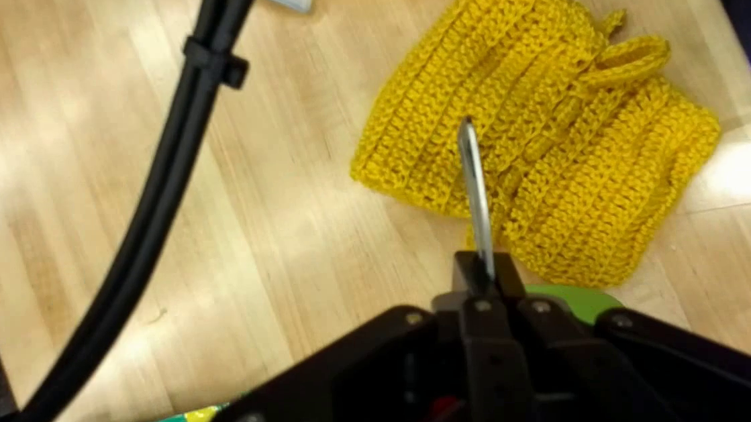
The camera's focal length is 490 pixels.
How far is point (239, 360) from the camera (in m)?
0.369
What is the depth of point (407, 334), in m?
0.113
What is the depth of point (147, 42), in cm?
38.0
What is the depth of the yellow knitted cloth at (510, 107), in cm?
30.5
